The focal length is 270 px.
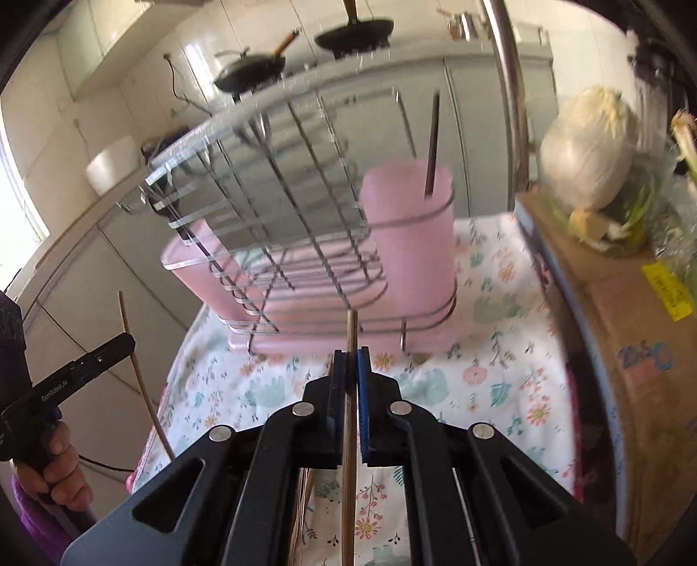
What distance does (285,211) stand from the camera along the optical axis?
97.1 centimetres

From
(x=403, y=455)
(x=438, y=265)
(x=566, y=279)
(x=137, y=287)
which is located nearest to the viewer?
(x=403, y=455)

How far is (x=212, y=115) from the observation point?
1.146 m

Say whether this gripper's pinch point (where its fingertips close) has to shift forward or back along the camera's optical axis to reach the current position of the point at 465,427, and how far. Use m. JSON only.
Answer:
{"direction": "forward", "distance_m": 0.060}

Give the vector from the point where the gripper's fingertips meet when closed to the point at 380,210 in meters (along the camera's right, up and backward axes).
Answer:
(0.016, 0.081, -0.023)

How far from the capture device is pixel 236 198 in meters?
0.935

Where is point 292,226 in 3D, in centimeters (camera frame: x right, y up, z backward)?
(-22.7, 23.9, -102.3)

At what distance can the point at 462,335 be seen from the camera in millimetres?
249

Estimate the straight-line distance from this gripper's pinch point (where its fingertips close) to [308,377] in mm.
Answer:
162

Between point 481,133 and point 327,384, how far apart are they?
889 millimetres

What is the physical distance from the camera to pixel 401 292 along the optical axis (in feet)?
0.663

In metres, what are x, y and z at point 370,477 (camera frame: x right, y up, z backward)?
(0.017, -0.162, -0.187)

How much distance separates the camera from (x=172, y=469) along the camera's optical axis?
4.7cm

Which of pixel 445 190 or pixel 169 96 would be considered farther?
pixel 169 96

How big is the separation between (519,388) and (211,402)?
345mm

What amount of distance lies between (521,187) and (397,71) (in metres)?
0.531

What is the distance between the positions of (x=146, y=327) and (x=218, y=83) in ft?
3.346

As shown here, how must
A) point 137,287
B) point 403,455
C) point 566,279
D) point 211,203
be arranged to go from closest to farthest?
point 403,455
point 566,279
point 137,287
point 211,203

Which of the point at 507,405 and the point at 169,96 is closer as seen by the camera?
the point at 507,405

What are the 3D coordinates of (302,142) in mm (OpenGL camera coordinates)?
(-152, 467, -765)

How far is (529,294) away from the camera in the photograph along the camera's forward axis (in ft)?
0.795

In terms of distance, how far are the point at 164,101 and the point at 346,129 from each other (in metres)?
1.315

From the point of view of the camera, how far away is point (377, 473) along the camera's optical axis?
18.8 cm

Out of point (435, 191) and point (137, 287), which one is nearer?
point (435, 191)

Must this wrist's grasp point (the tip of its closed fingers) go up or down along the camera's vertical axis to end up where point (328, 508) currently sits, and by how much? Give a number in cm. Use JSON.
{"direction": "down", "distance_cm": 15.5}

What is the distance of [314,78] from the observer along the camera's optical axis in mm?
604

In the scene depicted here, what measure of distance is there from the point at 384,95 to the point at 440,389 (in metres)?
0.778
